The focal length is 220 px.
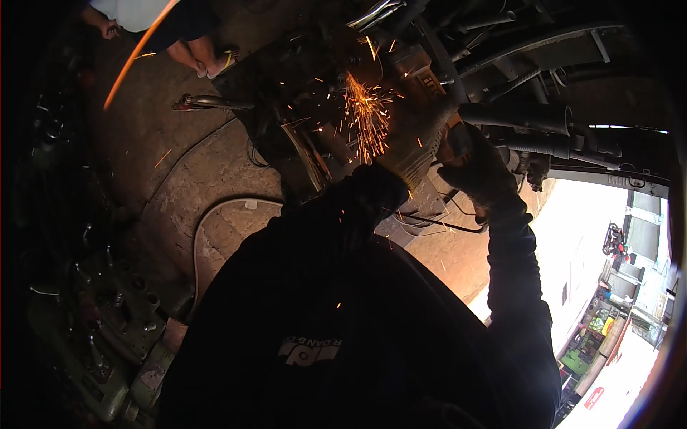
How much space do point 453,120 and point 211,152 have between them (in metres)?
1.339

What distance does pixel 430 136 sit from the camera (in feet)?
0.762

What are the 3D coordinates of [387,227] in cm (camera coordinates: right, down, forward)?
(14.9, 2.2, 82.1)

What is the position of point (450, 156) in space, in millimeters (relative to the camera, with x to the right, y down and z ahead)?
(146, -93, 281)

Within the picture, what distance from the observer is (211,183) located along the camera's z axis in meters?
1.157

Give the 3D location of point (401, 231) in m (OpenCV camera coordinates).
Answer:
(0.205, 0.039, 0.836)

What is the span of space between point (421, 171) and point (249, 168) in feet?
3.857

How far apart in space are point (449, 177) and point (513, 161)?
407mm

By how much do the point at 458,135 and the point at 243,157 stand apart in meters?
1.211

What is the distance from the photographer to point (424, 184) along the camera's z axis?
815 mm

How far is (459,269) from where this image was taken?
5.791 feet

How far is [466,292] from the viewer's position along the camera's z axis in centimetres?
196.0

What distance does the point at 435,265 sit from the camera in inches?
63.47

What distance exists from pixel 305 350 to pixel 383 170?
20.6 centimetres

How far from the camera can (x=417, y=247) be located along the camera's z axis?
1487 mm

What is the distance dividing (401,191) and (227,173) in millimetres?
1226

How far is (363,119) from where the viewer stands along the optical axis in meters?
0.317

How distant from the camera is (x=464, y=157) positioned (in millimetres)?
276
